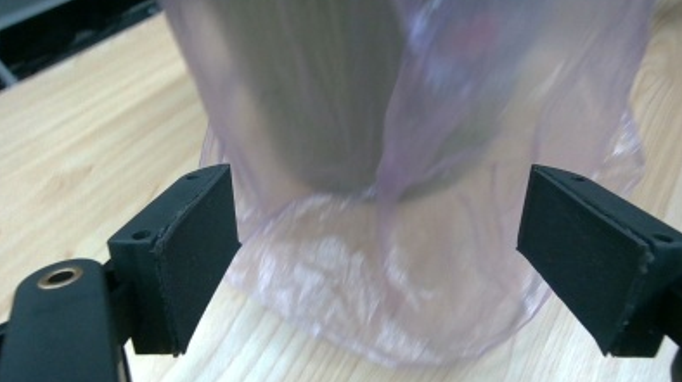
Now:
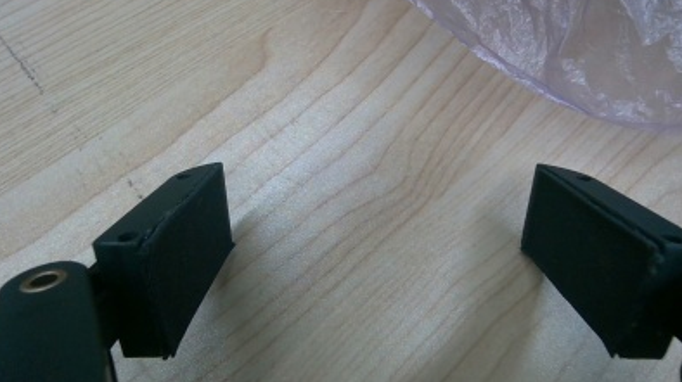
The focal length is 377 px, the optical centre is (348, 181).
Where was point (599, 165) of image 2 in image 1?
out of view
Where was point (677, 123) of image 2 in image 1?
[462, 358]
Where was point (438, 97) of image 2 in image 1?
[298, 364]
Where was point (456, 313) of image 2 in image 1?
out of view
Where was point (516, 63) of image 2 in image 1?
[353, 322]
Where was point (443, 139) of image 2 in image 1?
out of view
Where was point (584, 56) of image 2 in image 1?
[400, 307]
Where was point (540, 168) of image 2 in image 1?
on the gripper
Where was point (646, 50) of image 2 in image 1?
[444, 294]
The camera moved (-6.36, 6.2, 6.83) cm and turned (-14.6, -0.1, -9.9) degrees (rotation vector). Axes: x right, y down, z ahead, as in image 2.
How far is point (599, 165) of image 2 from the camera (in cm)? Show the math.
Same point in image 1: out of view, so can't triangulate
Estimated depth ≈ 11.3 cm
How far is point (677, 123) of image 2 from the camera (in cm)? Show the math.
Same point in image 1: (462, 358)
Lens distortion: small
With the camera's turn undone = (462, 358) rotated by (14.6, 0.1, 9.9) degrees = (431, 267)
Parallax in x = 431 − 677 = -246 px
Pixels from centre = 431 − 348 = 83 px
Depth = (focal length × move right − pixels from centre × move ahead) ÷ parallax = (377 × (-6.36) − 83 × 6.83) ÷ (-246) = (-2397.72 − 566.89) ÷ (-246) = -2964.61 ÷ (-246) = 12.1 cm
